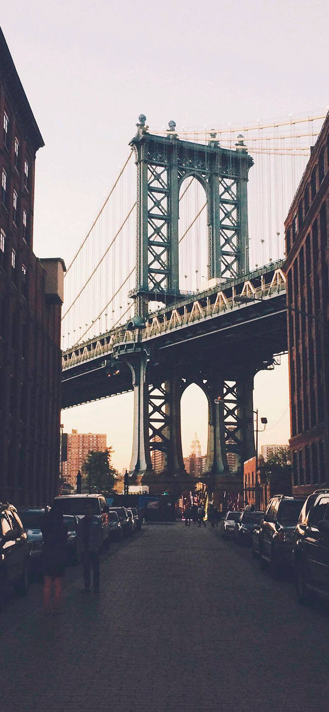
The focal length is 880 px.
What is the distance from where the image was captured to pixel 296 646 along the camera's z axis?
11281mm

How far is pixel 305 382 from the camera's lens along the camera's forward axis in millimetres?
57781

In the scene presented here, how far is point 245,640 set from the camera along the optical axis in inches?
460

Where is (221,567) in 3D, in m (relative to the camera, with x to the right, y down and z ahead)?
(1.65, 6.05, 25.31)

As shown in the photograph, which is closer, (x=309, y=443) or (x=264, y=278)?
(x=309, y=443)

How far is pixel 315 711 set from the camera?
773 centimetres

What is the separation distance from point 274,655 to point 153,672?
181cm

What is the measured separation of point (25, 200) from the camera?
5578 cm

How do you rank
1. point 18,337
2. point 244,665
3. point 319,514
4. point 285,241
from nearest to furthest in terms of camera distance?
1. point 244,665
2. point 319,514
3. point 18,337
4. point 285,241

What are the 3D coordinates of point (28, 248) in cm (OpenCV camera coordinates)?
(-868, -687, 5641)

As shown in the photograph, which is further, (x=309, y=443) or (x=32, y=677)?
(x=309, y=443)

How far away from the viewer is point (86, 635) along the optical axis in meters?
12.1

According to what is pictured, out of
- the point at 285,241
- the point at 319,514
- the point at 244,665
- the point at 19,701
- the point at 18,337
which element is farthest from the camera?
the point at 285,241

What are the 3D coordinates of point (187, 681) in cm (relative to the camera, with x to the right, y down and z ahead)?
(24, 333, 905)

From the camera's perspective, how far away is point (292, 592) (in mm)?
18344

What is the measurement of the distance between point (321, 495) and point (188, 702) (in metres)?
8.13

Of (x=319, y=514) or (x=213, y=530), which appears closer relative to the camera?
(x=319, y=514)

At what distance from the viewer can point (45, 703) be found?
799 centimetres

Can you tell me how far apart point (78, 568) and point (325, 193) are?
102 feet

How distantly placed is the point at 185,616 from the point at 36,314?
47.5m

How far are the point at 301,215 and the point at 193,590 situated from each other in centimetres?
4373

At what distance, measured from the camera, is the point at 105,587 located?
1906cm

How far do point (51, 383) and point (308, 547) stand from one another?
54564 mm
